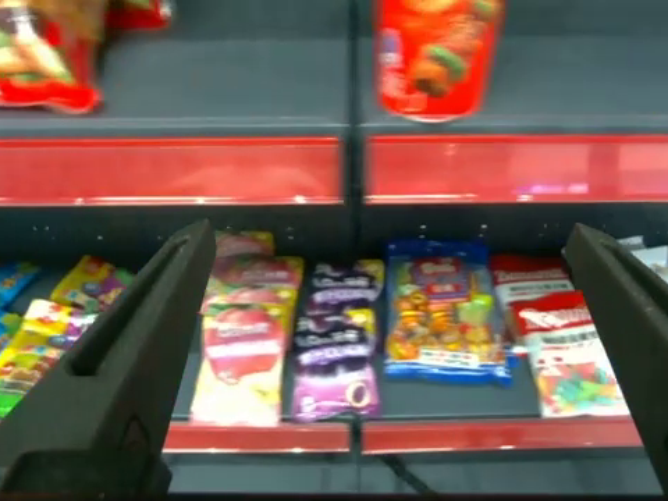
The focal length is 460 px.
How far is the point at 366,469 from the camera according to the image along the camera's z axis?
0.886 metres

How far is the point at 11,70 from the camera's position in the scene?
0.952ft

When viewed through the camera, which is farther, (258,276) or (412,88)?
(258,276)

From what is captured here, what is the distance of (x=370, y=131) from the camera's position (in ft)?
0.866

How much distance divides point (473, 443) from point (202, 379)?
0.358m

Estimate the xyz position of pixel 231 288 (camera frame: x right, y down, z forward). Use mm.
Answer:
(-150, 58, 683)

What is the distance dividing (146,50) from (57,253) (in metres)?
0.542

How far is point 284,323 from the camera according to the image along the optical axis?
2.052 ft

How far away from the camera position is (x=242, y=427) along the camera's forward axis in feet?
1.859

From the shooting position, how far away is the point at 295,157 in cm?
27.1

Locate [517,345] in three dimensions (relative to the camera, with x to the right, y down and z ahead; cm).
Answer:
(25.0, 13.1, 60.7)

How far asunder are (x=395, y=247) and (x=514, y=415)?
0.293 m

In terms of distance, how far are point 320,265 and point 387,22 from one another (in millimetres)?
501

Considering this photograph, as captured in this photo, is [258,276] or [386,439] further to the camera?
[258,276]

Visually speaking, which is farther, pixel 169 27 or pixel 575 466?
pixel 575 466

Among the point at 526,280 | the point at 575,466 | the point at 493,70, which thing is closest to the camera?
the point at 493,70

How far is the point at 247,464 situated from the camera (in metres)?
0.902

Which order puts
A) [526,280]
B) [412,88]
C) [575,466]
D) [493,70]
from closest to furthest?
1. [412,88]
2. [493,70]
3. [526,280]
4. [575,466]

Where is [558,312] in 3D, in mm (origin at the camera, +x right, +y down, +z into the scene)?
(308, 85, 605)

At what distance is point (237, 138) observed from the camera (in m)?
0.270

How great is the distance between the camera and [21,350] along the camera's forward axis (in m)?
0.640

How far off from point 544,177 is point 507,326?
41.0cm

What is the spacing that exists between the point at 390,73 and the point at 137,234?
60.3 centimetres
